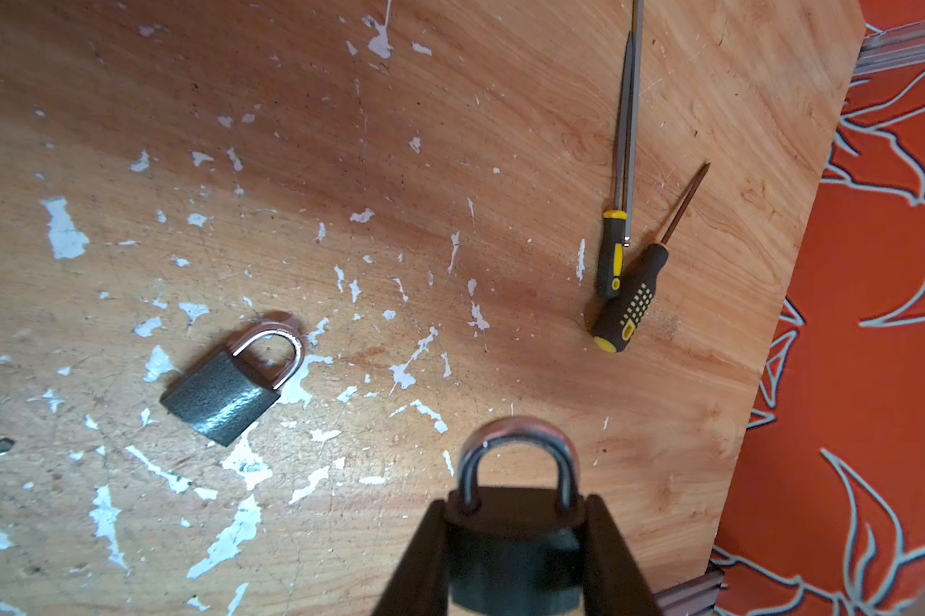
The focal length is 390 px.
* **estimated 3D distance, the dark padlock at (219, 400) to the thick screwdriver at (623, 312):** 241 mm
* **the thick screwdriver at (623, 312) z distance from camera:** 284 mm
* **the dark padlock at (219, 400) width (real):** 31 mm
